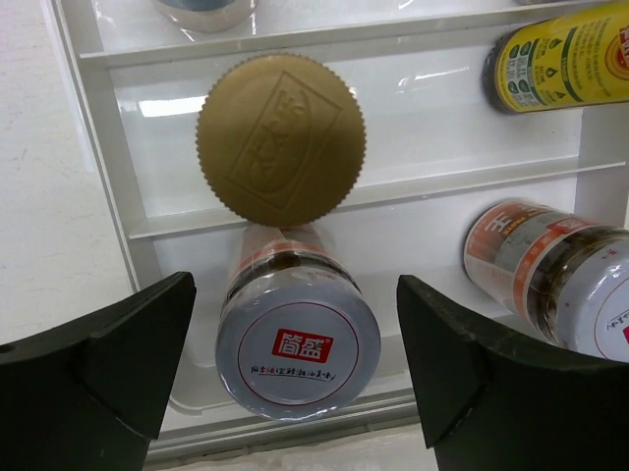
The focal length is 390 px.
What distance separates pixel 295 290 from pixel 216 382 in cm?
13.3

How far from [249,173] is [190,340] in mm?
201

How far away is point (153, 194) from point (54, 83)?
0.240 feet

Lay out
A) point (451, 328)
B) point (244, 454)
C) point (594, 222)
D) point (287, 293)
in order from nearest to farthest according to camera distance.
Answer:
point (451, 328), point (287, 293), point (594, 222), point (244, 454)

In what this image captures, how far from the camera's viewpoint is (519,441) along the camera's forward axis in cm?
6.5

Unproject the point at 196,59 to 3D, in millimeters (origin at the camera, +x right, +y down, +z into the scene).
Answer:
(-56, -90, 192)

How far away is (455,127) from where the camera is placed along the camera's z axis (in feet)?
0.716

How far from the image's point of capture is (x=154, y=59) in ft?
0.611

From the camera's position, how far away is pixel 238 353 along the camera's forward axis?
0.135 meters

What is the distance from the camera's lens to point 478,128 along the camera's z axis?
22.0 cm

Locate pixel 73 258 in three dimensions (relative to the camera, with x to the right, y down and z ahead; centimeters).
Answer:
(-13.5, 1.1, 22.2)

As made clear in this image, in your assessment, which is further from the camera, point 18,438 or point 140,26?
point 140,26

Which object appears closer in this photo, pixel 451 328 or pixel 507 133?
pixel 451 328

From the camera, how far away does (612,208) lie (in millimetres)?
221

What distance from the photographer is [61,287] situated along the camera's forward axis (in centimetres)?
22.6

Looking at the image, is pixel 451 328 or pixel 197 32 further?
pixel 197 32

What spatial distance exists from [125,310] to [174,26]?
0.150m

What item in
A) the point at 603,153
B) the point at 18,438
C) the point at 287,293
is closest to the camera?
the point at 18,438

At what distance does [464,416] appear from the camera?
85 millimetres

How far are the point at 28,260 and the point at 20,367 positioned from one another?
0.635ft

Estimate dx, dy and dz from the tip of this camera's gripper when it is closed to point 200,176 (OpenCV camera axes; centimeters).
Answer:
(-5.3, -5.1, 6.0)

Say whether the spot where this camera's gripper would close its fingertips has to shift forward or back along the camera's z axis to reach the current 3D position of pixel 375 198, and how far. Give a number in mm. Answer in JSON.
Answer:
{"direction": "forward", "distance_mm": 71}

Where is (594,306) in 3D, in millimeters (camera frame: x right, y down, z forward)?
(113, 27, 151)

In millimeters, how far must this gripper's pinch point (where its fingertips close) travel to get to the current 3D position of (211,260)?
90

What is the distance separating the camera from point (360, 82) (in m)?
0.205

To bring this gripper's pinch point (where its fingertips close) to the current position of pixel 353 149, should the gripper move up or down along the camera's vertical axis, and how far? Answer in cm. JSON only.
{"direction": "up", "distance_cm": 3.1}

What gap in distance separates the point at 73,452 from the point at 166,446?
0.223m
